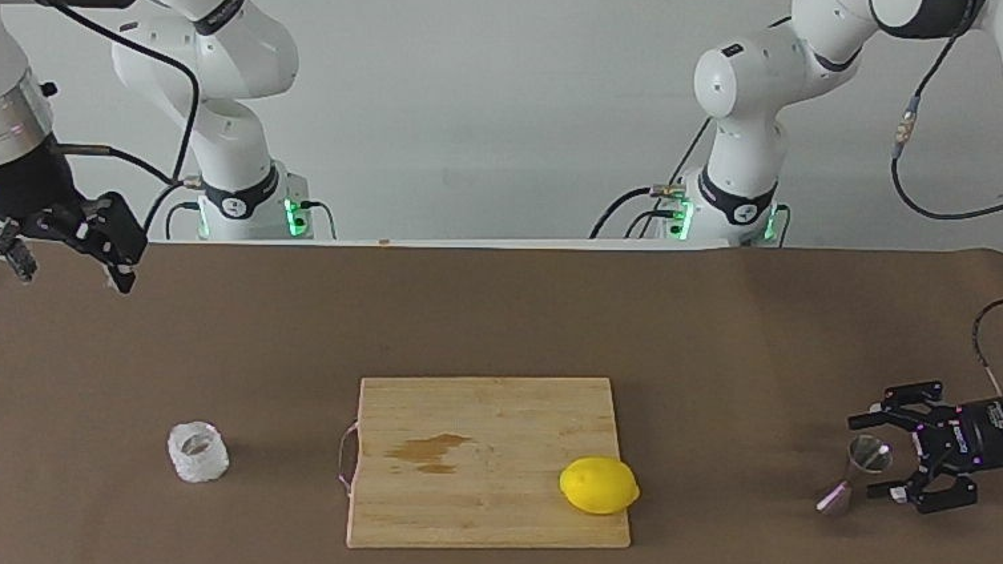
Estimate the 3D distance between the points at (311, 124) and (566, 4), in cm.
60.1
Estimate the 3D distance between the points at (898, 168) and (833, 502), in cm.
128.1
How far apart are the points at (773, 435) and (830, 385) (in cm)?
12.7
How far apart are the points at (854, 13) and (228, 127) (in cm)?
85.1
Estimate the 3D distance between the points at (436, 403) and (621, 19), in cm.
100.2
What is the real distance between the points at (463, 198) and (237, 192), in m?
0.807
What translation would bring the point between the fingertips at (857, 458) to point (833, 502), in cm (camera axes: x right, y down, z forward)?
0.2, 5.8, 6.5
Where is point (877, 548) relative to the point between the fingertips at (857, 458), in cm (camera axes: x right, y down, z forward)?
4.1, 10.9, 3.8
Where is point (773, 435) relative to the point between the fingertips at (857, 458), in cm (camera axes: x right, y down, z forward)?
-4.8, -2.0, 12.6
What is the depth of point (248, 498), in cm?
99.3
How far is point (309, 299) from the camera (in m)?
1.184
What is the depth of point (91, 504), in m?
0.983
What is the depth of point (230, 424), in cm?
105.2
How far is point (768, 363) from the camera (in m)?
1.116
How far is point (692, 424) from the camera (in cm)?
106.3
